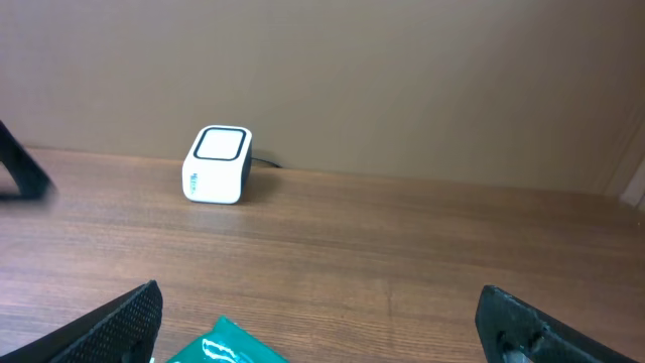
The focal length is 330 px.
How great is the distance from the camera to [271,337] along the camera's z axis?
0.297 meters

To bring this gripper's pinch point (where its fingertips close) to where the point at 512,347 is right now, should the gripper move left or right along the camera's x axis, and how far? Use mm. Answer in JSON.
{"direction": "right", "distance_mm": 47}

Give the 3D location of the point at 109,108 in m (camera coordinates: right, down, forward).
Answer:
(-0.399, -0.137, 0.616)

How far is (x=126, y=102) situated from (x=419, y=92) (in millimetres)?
539

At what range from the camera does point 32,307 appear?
1.012 ft

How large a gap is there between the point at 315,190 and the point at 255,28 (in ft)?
0.943

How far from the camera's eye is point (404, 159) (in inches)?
24.64

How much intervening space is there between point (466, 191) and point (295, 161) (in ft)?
1.065

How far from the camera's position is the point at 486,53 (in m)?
0.536

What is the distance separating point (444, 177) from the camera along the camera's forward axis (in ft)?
2.088

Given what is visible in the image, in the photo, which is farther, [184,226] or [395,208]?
[395,208]

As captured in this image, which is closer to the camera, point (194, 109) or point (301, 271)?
point (301, 271)

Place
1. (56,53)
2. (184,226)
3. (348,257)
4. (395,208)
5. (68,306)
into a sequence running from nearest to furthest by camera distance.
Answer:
(68,306) < (348,257) < (184,226) < (395,208) < (56,53)

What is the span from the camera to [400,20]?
1.712ft

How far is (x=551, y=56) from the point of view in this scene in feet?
1.744

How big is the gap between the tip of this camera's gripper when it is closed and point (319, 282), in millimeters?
281

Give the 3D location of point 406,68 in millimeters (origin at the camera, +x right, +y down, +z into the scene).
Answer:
(148, -190, 553)

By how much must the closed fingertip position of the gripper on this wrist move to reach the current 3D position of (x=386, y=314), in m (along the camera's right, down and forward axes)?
(0.068, 0.100, 0.235)

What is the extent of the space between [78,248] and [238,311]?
0.744ft

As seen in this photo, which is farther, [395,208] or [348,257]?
[395,208]

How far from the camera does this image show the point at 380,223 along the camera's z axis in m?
0.485

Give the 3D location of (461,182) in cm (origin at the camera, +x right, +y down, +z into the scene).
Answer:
(27.7, 0.3, 63.9)

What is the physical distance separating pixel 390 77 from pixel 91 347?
56.4cm

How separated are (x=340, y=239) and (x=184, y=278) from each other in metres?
0.196

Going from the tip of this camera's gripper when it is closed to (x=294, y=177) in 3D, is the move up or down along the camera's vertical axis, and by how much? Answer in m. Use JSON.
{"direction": "up", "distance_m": 0.039}

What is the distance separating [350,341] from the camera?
11.71 inches

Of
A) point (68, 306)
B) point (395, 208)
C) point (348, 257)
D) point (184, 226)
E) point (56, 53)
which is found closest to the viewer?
point (68, 306)
